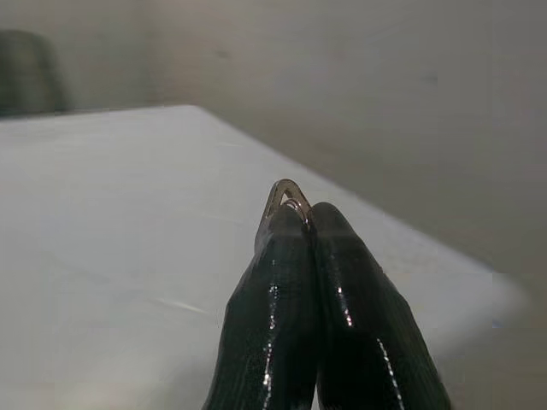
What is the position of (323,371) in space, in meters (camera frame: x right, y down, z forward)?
(0.009, 0.030, 0.061)

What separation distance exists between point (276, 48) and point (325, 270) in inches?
31.96

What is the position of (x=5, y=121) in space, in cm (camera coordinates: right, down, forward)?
(-64.4, -19.7, 82.9)

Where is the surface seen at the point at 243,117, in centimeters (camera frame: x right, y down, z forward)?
(-7.8, -22.7, 91.3)

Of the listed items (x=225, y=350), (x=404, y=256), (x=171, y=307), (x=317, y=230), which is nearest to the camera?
(x=225, y=350)

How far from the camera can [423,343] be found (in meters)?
0.061

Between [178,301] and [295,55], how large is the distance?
2.294 ft

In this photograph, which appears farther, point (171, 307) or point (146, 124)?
point (146, 124)

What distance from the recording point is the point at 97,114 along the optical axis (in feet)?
2.746

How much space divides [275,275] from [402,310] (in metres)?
0.024

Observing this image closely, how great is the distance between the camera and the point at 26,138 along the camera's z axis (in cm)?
77.0

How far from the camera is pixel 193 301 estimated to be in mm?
213

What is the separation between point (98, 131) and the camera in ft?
2.591

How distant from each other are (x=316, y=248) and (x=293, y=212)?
1.8 centimetres

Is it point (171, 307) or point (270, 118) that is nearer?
point (171, 307)

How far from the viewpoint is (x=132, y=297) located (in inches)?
8.51

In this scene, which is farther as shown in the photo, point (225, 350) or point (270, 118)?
point (270, 118)

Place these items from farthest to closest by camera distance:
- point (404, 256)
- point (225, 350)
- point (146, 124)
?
point (146, 124)
point (404, 256)
point (225, 350)

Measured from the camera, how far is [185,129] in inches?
30.33

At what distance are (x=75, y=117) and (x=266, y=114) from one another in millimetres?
465

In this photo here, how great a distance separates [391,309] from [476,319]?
0.674 ft

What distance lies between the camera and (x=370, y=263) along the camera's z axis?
6.8 centimetres

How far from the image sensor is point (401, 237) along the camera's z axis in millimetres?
294
